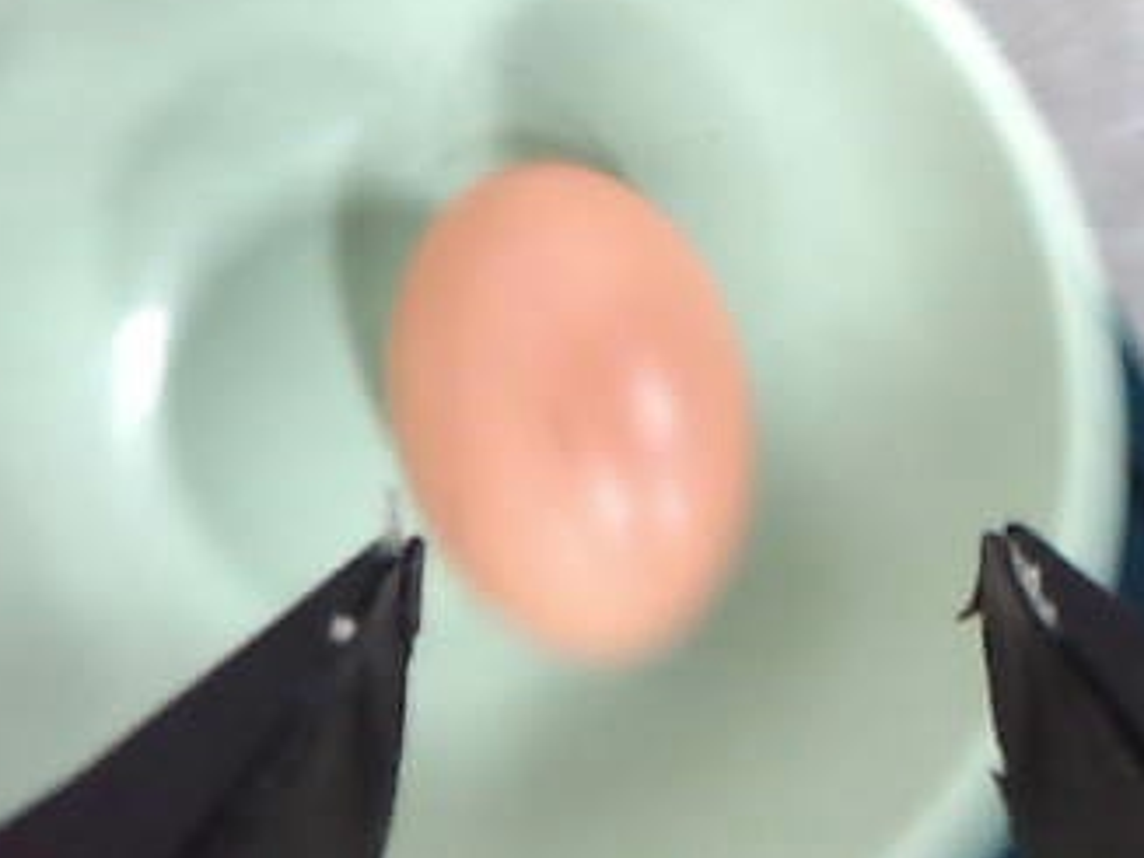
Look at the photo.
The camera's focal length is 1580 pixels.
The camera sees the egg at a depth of 19.5 centimetres.
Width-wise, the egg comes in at 4.5 centimetres.
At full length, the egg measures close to 6.4 centimetres.
